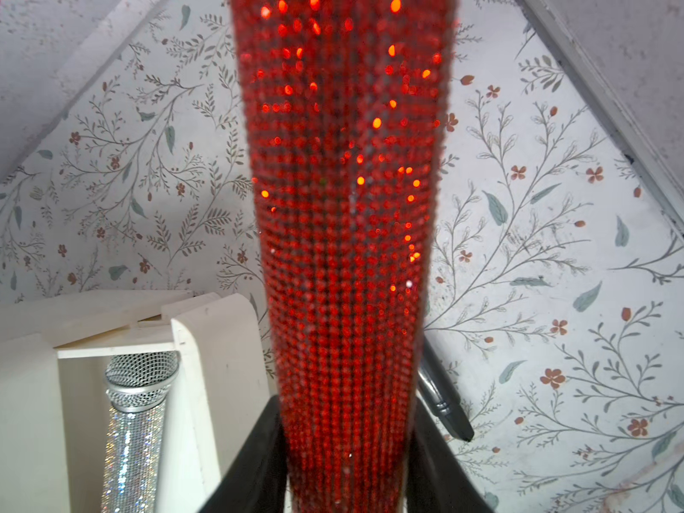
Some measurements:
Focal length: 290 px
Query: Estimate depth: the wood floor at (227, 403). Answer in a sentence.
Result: I don't see the wood floor anywhere in the frame.
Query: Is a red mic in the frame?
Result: Yes
